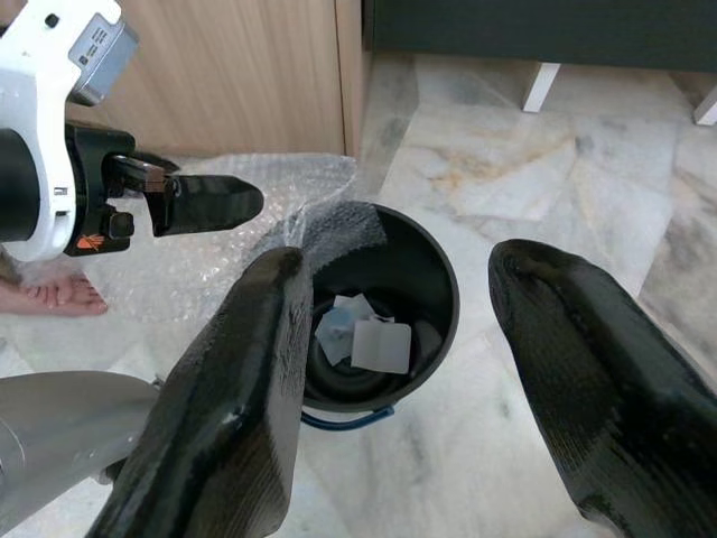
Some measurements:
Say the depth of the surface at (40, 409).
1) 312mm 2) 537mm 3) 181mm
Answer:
1
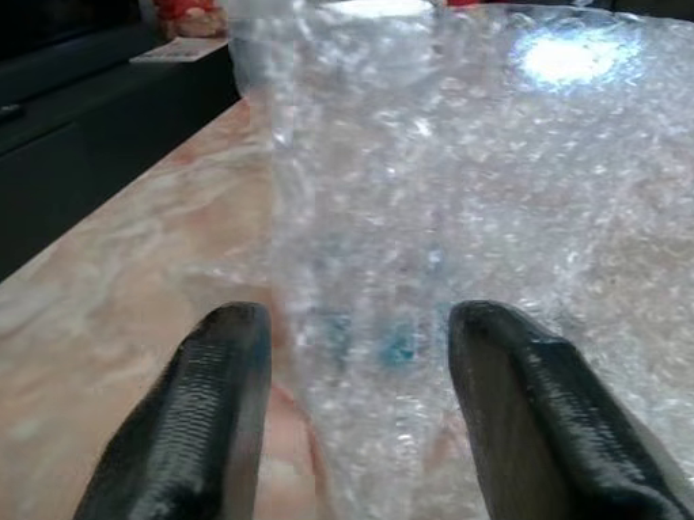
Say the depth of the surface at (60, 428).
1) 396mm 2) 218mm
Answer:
2
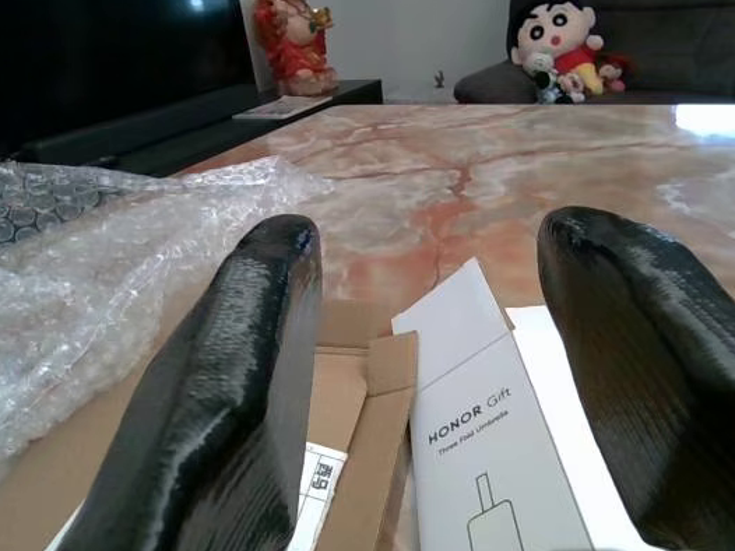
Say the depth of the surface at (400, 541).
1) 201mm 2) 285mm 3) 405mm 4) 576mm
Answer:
1
